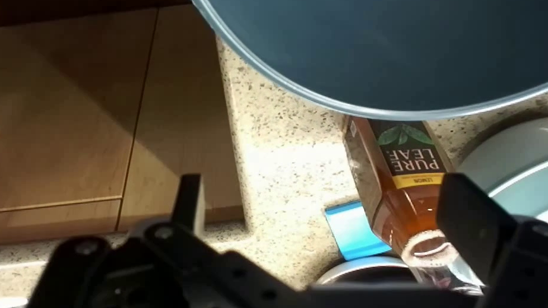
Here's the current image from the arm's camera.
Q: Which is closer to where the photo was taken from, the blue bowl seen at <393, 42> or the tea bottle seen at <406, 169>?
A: The blue bowl.
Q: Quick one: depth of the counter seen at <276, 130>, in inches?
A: About 17.1 inches.
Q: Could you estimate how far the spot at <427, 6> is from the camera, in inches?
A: About 11.8 inches.
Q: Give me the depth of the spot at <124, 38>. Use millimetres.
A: About 982 millimetres.
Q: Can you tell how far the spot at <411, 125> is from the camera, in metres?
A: About 0.378 metres.
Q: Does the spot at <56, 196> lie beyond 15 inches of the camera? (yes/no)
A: Yes.
